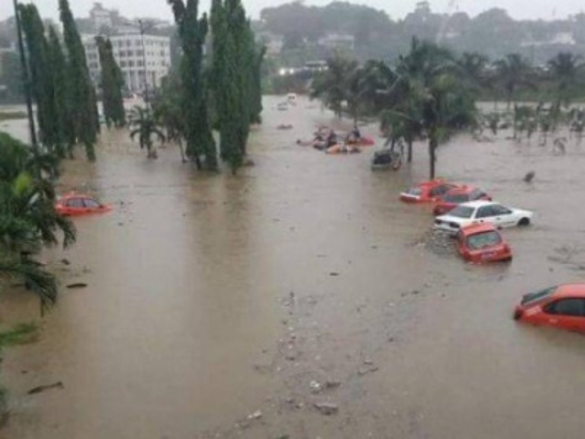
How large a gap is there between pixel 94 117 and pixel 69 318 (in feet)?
121

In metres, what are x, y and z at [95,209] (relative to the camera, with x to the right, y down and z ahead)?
(-7.82, -0.41, 26.48)

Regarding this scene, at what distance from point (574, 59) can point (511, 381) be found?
71558 mm

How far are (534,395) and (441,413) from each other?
5.65 ft

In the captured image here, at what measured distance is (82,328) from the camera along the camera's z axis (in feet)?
47.8

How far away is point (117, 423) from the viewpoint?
10.7 metres

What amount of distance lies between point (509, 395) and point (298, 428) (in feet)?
11.8

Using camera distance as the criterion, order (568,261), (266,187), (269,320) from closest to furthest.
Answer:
(269,320), (568,261), (266,187)

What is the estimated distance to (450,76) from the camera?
107 feet

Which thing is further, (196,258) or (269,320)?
(196,258)

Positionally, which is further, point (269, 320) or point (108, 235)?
point (108, 235)

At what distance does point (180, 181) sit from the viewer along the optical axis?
34.3 meters

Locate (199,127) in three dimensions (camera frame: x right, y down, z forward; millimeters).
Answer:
(-5130, -5050, 36780)

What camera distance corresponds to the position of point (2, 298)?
1659cm

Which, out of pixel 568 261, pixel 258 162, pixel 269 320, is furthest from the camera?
pixel 258 162

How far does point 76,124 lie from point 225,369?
113 ft

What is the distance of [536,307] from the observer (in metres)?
14.1

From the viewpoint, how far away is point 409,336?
13.7m

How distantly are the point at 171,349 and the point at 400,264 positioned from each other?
778 centimetres

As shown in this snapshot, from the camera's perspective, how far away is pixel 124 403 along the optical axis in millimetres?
11279

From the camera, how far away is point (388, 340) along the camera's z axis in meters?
13.6

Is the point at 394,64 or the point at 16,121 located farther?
the point at 16,121

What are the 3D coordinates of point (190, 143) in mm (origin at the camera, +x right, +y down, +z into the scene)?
(-5701, -4236, 37359)
